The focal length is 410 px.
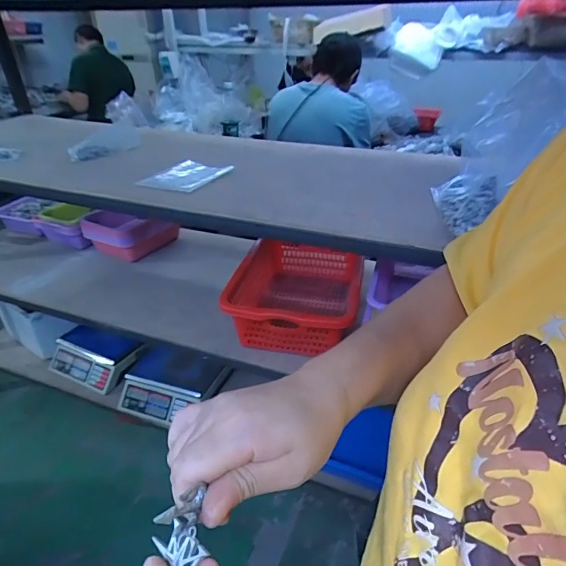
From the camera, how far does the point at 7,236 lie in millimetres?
1677

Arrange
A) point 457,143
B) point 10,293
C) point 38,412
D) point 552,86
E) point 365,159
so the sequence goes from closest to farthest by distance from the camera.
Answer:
1. point 552,86
2. point 365,159
3. point 10,293
4. point 38,412
5. point 457,143

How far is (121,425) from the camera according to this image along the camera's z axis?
1.437 m

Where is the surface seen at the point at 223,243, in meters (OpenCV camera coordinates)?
(-0.209, -0.138, 1.456)

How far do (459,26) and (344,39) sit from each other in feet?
1.623

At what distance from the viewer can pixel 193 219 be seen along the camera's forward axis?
0.833 meters

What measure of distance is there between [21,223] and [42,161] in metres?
0.679

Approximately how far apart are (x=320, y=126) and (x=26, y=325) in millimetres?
1248

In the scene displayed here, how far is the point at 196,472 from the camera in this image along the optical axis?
7.98 inches

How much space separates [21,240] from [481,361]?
1849 millimetres

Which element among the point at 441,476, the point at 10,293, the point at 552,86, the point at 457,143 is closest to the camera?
the point at 441,476

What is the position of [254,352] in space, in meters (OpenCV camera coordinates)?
(-0.068, 0.167, 0.978)

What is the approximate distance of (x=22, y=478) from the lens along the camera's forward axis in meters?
1.344

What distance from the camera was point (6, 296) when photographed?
1.274m

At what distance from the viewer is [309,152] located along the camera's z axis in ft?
3.652

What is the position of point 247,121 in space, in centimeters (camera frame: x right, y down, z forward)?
(-15.7, -72.0, 185.9)

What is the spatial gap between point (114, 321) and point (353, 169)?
2.415ft

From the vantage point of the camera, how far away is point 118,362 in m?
1.420

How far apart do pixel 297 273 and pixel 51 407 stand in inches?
39.01

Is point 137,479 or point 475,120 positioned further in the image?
point 475,120

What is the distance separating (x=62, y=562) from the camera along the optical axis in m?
1.101

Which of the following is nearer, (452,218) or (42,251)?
(452,218)

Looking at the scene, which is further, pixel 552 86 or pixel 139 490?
pixel 139 490
